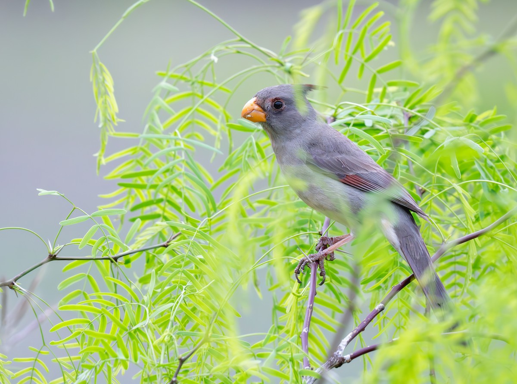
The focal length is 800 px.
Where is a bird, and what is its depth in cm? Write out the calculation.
Pixel: (342, 183)
Endpoints: (257, 92), (450, 307)
Size in the image = sqrt((450 - 257)^2 + (307 - 92)^2) = 289 px
Real size ≈ 19.3 cm
Depth = focal length * real size / size in the image = 800 * 19.3 / 289 = 53.4 cm
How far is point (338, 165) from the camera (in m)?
0.550
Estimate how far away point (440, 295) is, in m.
0.410
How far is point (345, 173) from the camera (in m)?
0.546
